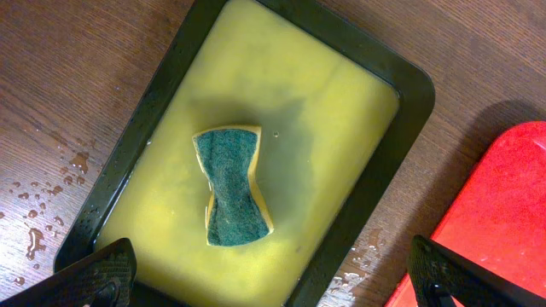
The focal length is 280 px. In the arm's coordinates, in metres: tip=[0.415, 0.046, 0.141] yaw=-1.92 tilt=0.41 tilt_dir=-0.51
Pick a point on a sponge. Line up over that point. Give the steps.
Sponge: at (240, 224)
Where the gripper would land: (260, 184)
Offset right in the picture ≈ -0.017 m
Offset up in the picture ≈ -0.027 m
Picture right, in the arm's axes = (cos(yaw), sin(yaw)) = (cos(-1.92), sin(-1.92)) = (-0.342, -0.940)
Picture up, in the arm's axes = (-sin(yaw), cos(yaw)) = (0.940, -0.342)
Move = offset right · picture right + offset up · picture up = -0.017 · (-0.342, -0.940) + (-0.027) · (0.940, -0.342) = (-0.020, 0.025) m
Target = tip + move = (0.415, 0.046) + (-0.020, 0.025) = (0.395, 0.071) m
Length of the move = √((-0.020)² + 0.025²) = 0.032 m
Lined up before the move (within 0.02 m)? 0.032 ≥ 0.02, so no
